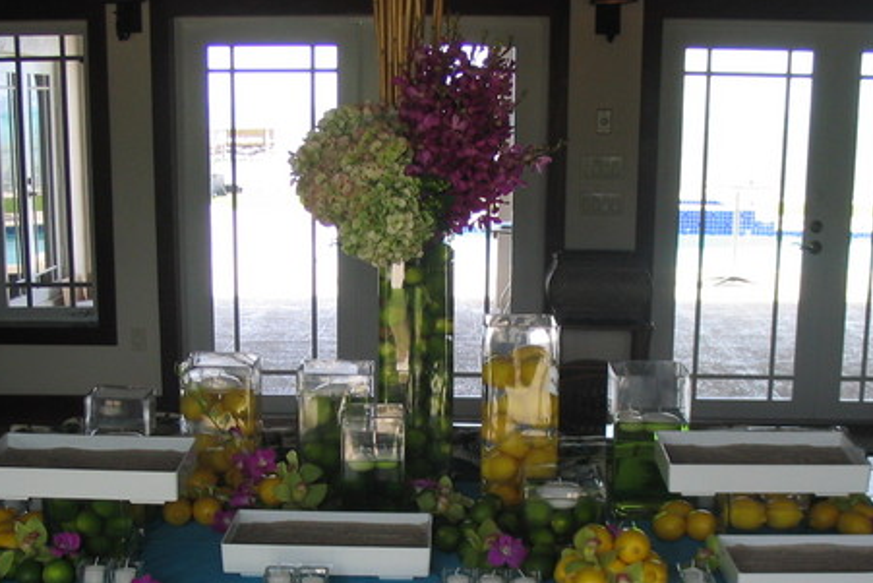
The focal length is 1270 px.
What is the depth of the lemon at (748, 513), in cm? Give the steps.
Opposite edges: (726, 513), (766, 513)
Physical span ≈ 7.2 cm
Apparent span = 766 − 726 = 40 px
Depth = focal length × physical span / apparent span = 1270 × 7.2 / 40 = 228.6 cm
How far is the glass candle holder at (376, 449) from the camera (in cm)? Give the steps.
Opposite edges: (372, 401), (372, 510)
Physical span ≈ 19.8 cm
Apparent span = 510 − 401 = 109 px
Depth = focal length × physical span / apparent span = 1270 × 19.8 / 109 = 230.7 cm
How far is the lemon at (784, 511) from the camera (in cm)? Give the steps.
Opposite edges: (765, 514), (804, 514)
Physical span ≈ 7.0 cm
Apparent span = 804 − 765 = 39 px
Depth = focal length × physical span / apparent span = 1270 × 7.0 / 39 = 227.9 cm
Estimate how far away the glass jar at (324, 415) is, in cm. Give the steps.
Opposite edges: (335, 359), (335, 487)
Physical span ≈ 24.7 cm
Apparent span = 487 − 359 = 128 px
Depth = focal length × physical span / apparent span = 1270 × 24.7 / 128 = 245.1 cm
